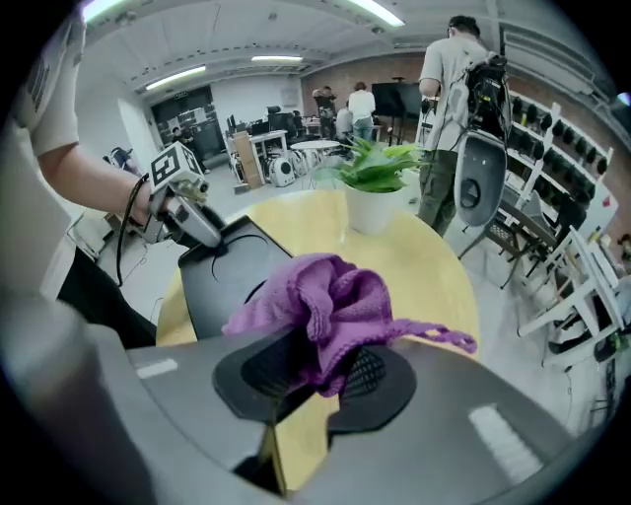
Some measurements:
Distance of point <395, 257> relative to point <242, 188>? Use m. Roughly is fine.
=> 2.6m.
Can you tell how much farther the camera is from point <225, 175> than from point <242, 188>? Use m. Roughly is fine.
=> 0.9m.
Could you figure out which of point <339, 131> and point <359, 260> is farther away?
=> Point <339, 131>.
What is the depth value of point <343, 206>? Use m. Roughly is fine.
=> 0.4m.
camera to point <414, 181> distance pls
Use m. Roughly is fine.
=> 1.4m.
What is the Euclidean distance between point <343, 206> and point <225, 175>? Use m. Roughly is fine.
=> 4.0m.
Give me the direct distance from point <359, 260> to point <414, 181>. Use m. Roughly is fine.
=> 1.8m.
